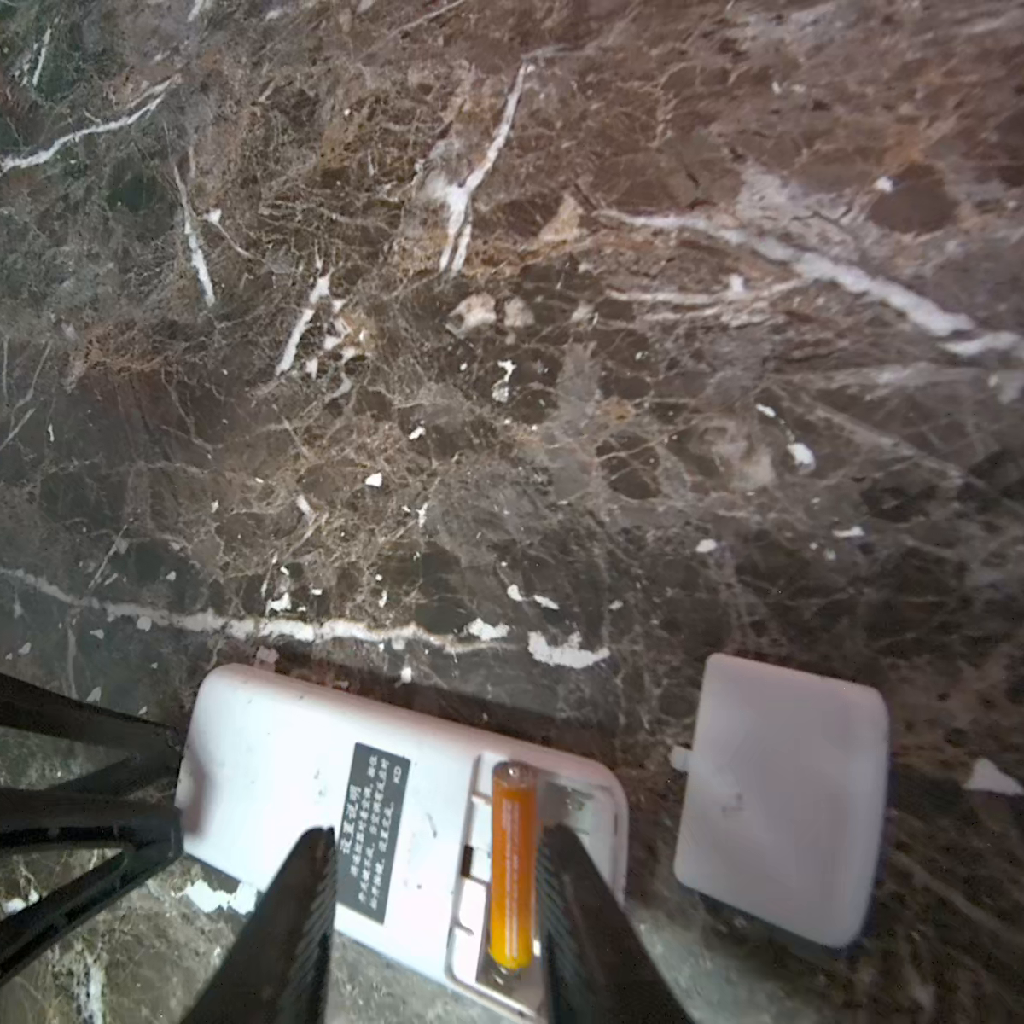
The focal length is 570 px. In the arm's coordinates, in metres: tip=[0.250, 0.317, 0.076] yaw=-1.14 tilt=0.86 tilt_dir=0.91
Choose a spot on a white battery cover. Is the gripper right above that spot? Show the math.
White battery cover: at (780, 798)
Going straight down, the gripper lands at: (506, 819)
Offset right in the picture ~ 0.054 m
Offset up in the picture ~ 0.005 m
Picture right, in the arm's axes = (cos(yaw), sin(yaw)) = (cos(-1.14), sin(-1.14)) = (0.418, -0.909)
Picture up, in the arm's axes = (-sin(yaw), cos(yaw)) = (0.909, 0.418)
Move = offset right * picture right + offset up * picture up = 0.054 * (0.418, -0.909) + 0.005 * (0.909, 0.418) = (0.027, -0.047) m
New position = tip + move = (0.250, 0.317) + (0.027, -0.047) = (0.277, 0.270) m
Distance to move = sqrt(0.027**2 + (-0.047)**2) = 0.054 m
Lined up (within 0.02 m)? 0.054 >= 0.02, so no
